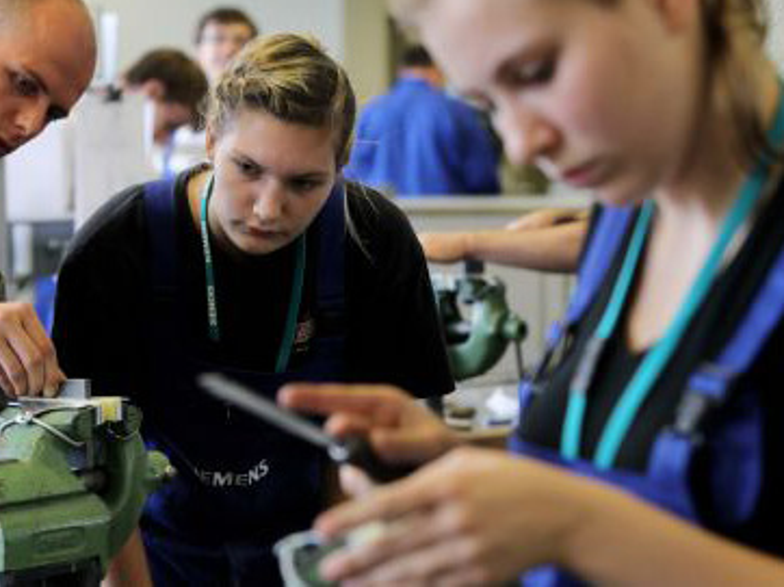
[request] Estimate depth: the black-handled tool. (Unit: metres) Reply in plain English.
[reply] The distance between the camera and the black-handled tool comes out to 2.02 metres.
